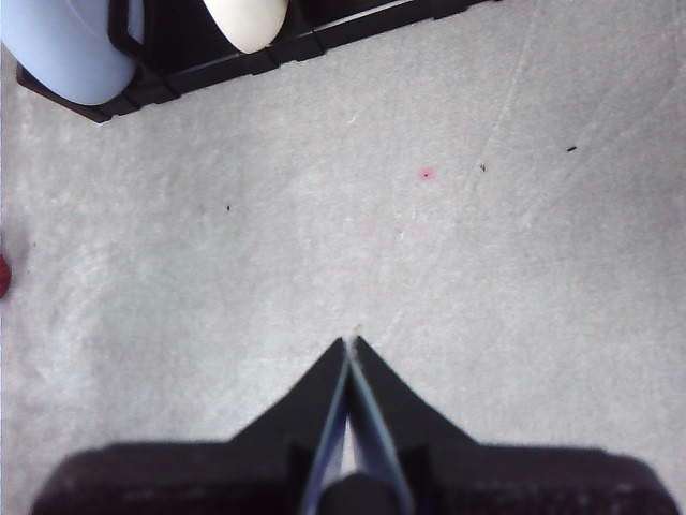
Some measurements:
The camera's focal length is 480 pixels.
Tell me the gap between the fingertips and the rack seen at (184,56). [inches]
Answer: About 14.9 inches.
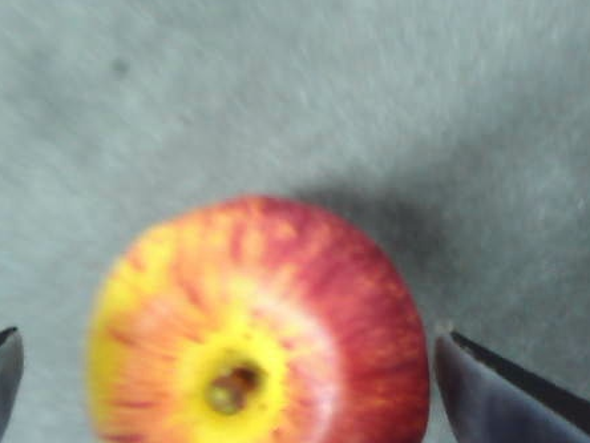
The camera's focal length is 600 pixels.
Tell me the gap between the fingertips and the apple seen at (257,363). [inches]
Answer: About 1.4 inches.
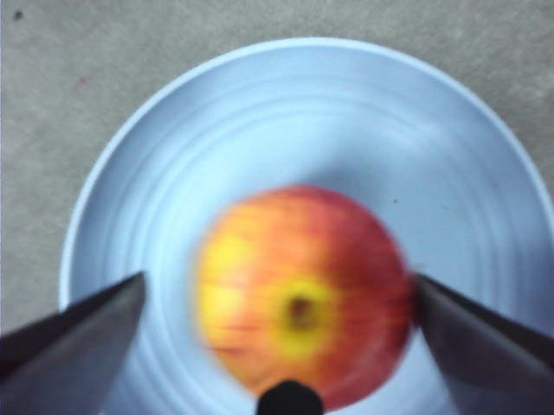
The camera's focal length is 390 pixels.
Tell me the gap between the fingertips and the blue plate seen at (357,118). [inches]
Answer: About 3.5 inches.
